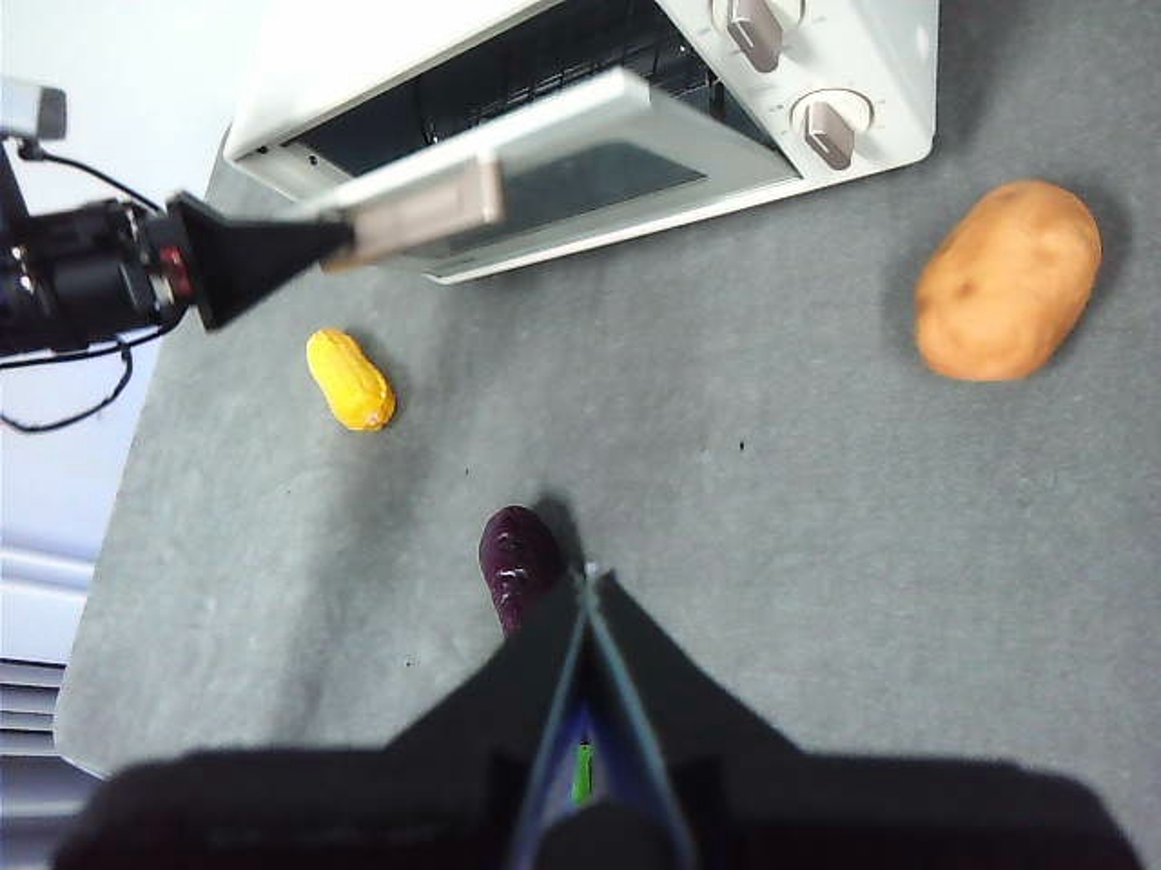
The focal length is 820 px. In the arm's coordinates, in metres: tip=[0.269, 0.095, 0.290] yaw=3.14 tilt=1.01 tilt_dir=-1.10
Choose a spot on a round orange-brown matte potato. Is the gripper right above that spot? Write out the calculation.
Round orange-brown matte potato: at (1007, 278)
Spot straight below the gripper: (991, 756)
Offset right in the picture ≈ 0.057 m
Offset up in the picture ≈ 0.173 m
Picture right, in the arm's axes = (cos(yaw), sin(yaw)) = (cos(3.14), sin(3.14)) = (-1.000, 0.002)
Picture up, in the arm's axes = (-sin(yaw), cos(yaw)) = (-0.002, -1.000)
Move = offset right × picture right + offset up × picture up = 0.057 × (-1.000, 0.002) + 0.173 × (-0.002, -1.000) = (-0.057, -0.173) m
Target = tip + move = (0.269, 0.095) + (-0.057, -0.173) = (0.212, -0.078) m
Distance to move = √((-0.057)² + (-0.173)²) = 0.182 m
Lined up (within 0.02 m)? 0.182 ≥ 0.02, so no
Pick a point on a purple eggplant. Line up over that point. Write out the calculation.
Purple eggplant: at (519, 564)
Spot straight below the gripper: (991, 756)
Offset right in the picture ≈ -0.223 m
Offset up in the picture ≈ 0.112 m
Picture right, in the arm's axes = (cos(yaw), sin(yaw)) = (cos(3.14), sin(3.14)) = (-1.000, 0.002)
Picture up, in the arm's axes = (-sin(yaw), cos(yaw)) = (-0.002, -1.000)
Move = offset right × picture right + offset up × picture up = -0.223 × (-1.000, 0.002) + 0.112 × (-0.002, -1.000) = (0.223, -0.112) m
Target = tip + move = (0.269, 0.095) + (0.223, -0.112) = (0.492, -0.017) m
Distance to move = √(0.223² + (-0.112)²) = 0.250 m
Lined up before moving (within 0.02 m)? 0.250 ≥ 0.02, so no
